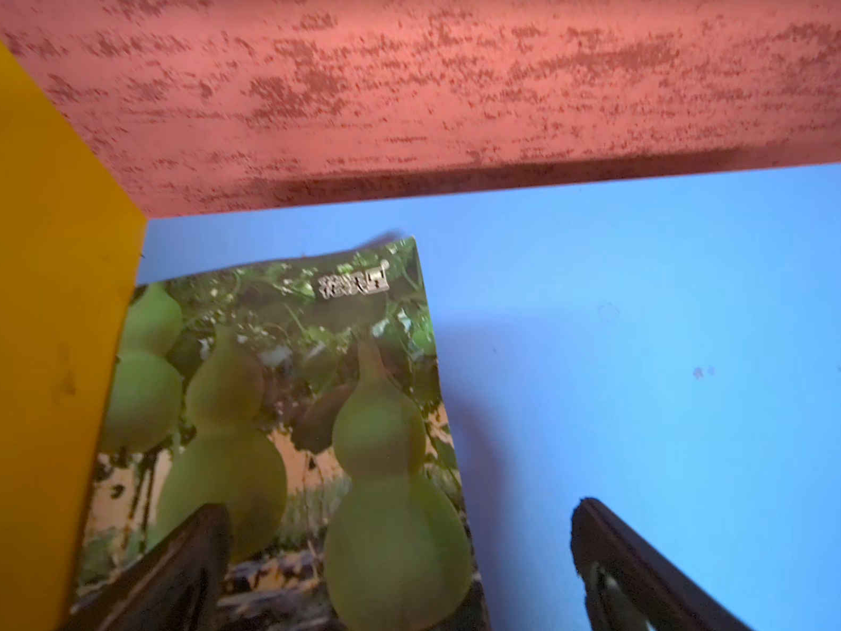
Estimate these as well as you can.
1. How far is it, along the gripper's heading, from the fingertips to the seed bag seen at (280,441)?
Around 2.3 cm
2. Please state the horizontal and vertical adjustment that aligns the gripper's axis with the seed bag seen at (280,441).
Left: 3.8 cm, then up: 0.3 cm
